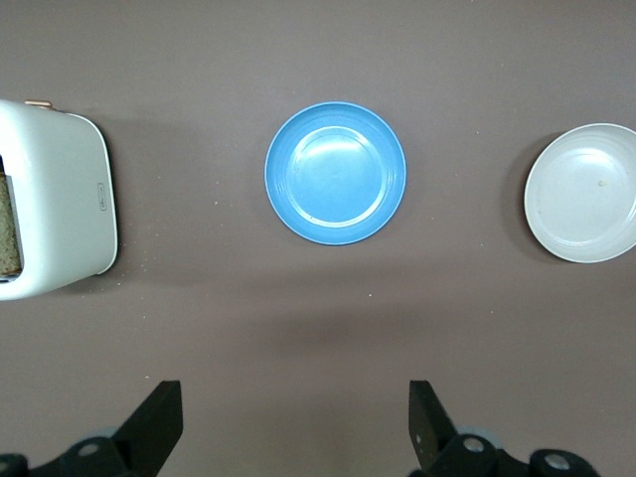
- Could you tell me the side and height adjustment to line the gripper up with the blue plate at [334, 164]? I need it in millimetres. Reply in plain English.
- I'd say 29 mm to the right and 140 mm up.
- if the hand moves 200 mm straight ahead, does it still fall short of the blue plate
- Yes
